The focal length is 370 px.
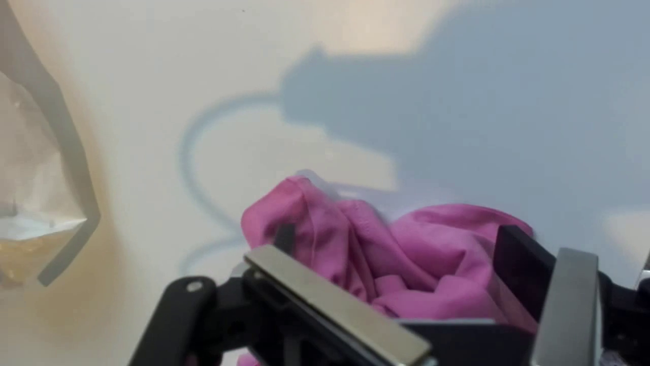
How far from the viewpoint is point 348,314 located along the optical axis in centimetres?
8.5

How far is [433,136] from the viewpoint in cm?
20.7

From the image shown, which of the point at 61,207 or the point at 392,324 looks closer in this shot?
the point at 392,324

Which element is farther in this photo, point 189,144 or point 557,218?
point 189,144

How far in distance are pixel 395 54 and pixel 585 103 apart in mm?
96

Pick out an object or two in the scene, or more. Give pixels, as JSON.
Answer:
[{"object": "crumpled pink cloth", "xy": [427, 253]}]

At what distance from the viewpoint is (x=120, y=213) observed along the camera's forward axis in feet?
0.86

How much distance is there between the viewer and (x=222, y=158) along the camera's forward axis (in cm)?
23.5

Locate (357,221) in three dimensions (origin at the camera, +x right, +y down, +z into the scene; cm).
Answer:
(1.7, 2.0, 20.6)

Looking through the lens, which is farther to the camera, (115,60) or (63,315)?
(63,315)

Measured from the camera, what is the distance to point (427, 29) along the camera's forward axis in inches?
7.48

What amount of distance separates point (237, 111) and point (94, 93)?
0.10 meters

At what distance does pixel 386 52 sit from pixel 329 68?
3.2cm

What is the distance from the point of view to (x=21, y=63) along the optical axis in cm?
23.7

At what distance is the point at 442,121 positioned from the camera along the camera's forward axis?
0.666 feet

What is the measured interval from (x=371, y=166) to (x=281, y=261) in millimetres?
120

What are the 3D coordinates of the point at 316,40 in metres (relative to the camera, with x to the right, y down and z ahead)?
(-0.006, -0.079, 0.202)

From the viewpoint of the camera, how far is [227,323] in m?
0.11
